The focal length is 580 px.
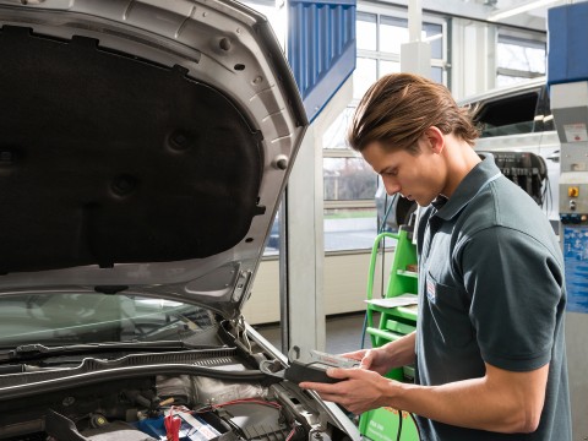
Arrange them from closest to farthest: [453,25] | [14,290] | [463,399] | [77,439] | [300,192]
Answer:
[463,399], [77,439], [14,290], [300,192], [453,25]

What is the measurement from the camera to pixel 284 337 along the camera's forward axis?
2981mm

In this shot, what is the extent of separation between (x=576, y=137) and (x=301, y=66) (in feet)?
4.79

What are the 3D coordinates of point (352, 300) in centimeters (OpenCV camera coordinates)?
(65, 90, 659)

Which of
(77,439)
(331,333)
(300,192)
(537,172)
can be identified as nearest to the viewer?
(77,439)

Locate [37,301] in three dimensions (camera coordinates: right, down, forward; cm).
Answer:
(-95, 30, 213)

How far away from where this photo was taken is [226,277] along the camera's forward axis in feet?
6.78

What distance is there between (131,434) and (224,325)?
672mm

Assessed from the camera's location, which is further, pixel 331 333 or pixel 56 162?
pixel 331 333

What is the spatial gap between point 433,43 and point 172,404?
7.09 m

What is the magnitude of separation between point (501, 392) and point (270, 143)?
92 cm

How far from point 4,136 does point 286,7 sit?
1.49 metres

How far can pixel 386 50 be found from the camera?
7.29 metres

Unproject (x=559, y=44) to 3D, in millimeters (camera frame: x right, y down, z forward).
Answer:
(1259, -836, 2824)

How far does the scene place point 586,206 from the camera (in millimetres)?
2977

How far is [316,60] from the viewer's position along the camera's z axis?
2.62 m

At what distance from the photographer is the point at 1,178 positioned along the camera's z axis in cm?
153

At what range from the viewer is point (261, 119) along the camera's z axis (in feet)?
5.41

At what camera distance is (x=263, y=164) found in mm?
1774

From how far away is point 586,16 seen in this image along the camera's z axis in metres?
2.75

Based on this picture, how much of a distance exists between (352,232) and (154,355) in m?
5.17

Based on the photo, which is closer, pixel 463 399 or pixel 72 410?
pixel 463 399

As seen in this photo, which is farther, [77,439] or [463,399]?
[77,439]
